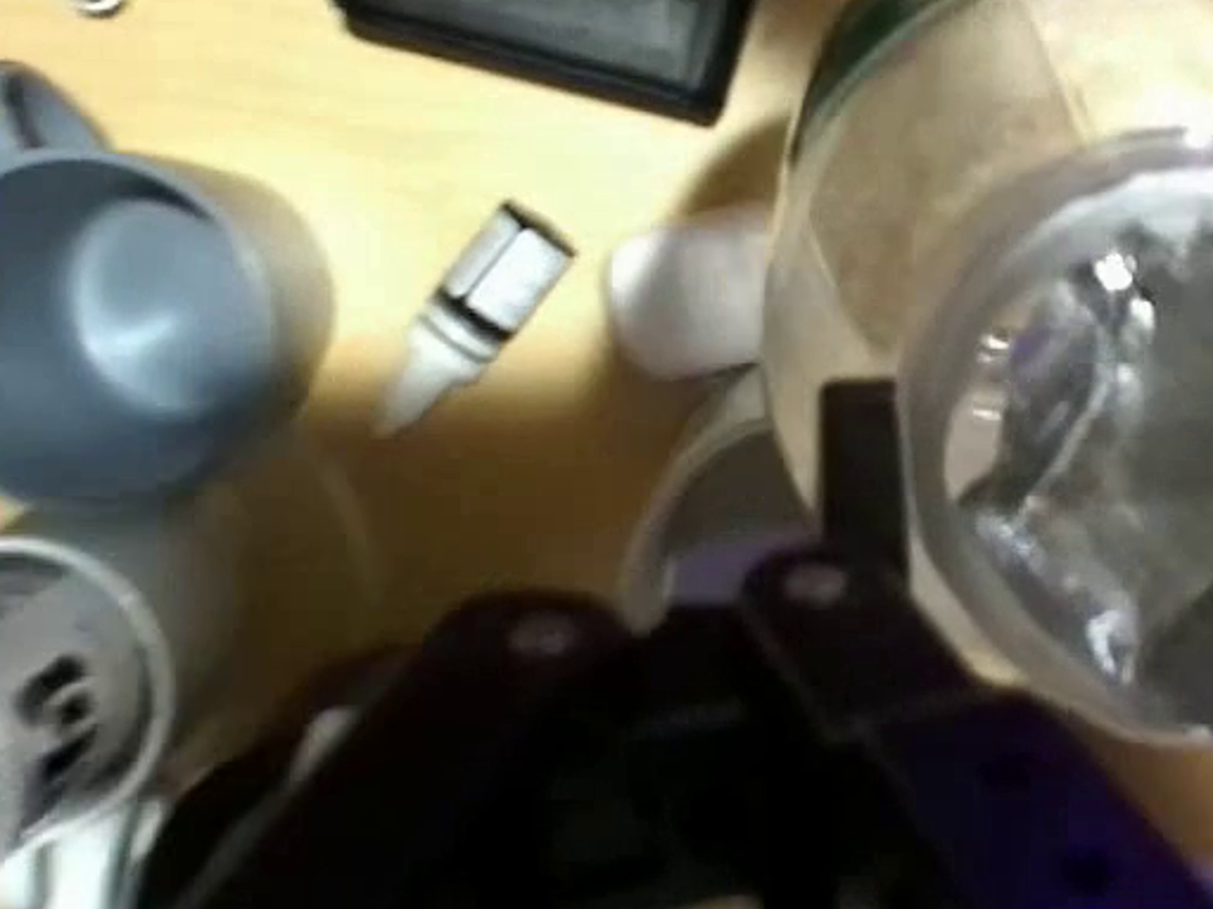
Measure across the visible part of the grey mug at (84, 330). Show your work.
Actual size ≈ 9.3 cm
Edges: (3, 494), (167, 165)
Size in the image = √((167 - 3)² + (494 - 165)²) = 368 px
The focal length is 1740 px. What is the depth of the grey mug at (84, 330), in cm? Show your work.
Distance = focal length × actual size / size in the image = 1740 × 9.3 / 368 = 44.0 cm
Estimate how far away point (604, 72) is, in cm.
46.5
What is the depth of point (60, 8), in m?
0.477
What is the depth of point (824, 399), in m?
0.156
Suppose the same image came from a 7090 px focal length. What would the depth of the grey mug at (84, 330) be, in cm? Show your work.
Distance = focal length × actual size / size in the image = 7090 × 9.3 / 368 = 179.2 cm
